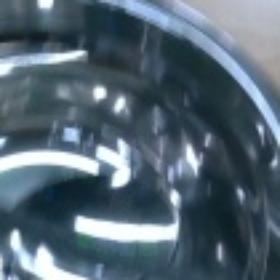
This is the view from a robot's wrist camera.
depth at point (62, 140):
17.6 cm
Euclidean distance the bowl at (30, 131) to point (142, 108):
3.5 cm
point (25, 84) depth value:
17.3 cm
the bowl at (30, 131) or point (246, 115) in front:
point (246, 115)
